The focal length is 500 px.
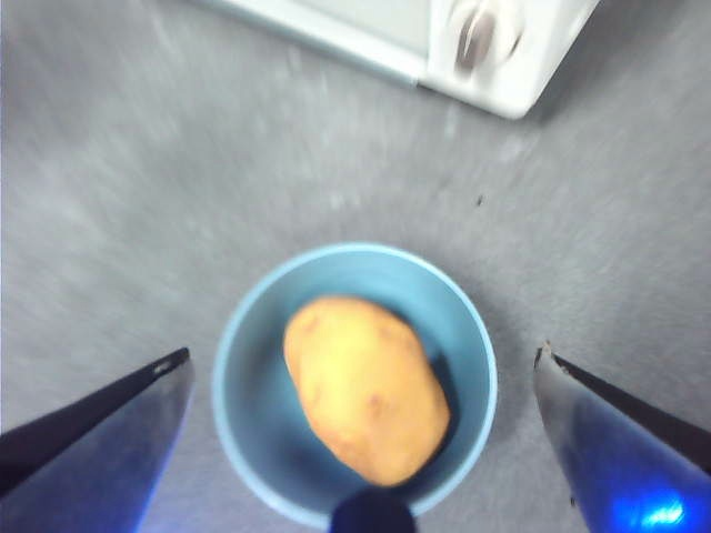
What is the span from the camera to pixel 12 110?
0.365 m

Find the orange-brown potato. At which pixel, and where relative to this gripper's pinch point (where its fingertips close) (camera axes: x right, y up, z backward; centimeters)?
(367, 389), offset (0.1, -2.7, -8.0)

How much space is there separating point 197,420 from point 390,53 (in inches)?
9.45

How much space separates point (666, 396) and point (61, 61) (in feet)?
1.497

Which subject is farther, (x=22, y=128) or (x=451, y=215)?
(x=22, y=128)

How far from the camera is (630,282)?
275 mm

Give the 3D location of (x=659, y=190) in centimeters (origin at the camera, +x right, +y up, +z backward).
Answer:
(17.3, 4.4, -29.5)

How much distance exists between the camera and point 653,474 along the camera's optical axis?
86mm

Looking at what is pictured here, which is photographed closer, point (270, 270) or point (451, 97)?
point (270, 270)

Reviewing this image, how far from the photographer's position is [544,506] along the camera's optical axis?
240 mm

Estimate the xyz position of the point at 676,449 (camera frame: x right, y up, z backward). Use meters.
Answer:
(0.052, -0.031, -0.084)

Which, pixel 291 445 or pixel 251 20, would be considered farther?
pixel 251 20

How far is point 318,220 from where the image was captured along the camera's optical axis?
0.310 metres

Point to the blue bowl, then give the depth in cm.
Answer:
[250, 383], 23.7 cm

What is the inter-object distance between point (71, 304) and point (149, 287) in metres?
0.048

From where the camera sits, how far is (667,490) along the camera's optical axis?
0.083m

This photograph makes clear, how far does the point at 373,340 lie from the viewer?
224 millimetres

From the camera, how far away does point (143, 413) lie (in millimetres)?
102

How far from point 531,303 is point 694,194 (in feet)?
0.388
